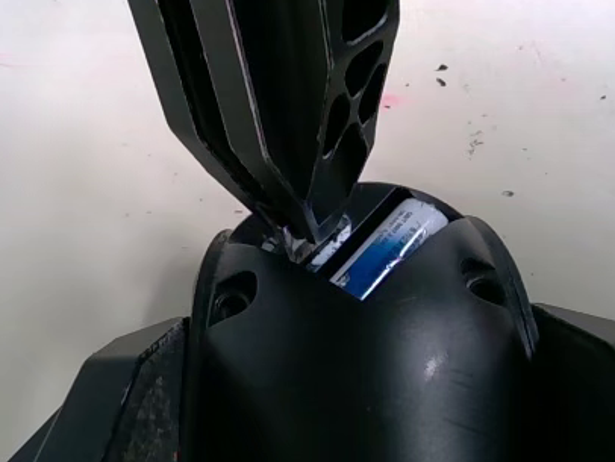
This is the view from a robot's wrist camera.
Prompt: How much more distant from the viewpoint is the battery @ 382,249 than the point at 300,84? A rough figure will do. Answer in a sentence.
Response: With the point at 300,84 set to zero depth, the battery @ 382,249 sits at 30 mm.

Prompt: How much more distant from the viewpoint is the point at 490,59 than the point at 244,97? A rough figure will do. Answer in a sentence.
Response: With the point at 244,97 set to zero depth, the point at 490,59 sits at 97 mm.

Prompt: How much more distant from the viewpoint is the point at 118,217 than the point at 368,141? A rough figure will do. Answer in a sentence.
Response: With the point at 368,141 set to zero depth, the point at 118,217 sits at 43 mm.

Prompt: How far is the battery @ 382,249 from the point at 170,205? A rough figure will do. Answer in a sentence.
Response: Going straight from the battery @ 382,249 to the point at 170,205 covers 64 mm.

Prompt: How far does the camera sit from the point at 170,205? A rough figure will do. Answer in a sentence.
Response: From the viewpoint of this photo, the point at 170,205 is 144 mm away.

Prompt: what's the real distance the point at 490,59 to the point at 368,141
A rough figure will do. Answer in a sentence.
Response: The point at 490,59 and the point at 368,141 sit about 85 mm from each other.

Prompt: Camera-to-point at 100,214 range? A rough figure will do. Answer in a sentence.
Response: Looking through the camera, the point at 100,214 is about 145 mm away.

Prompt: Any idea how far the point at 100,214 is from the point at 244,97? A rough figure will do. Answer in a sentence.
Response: The real-world distance between the point at 100,214 and the point at 244,97 is approximately 86 mm.

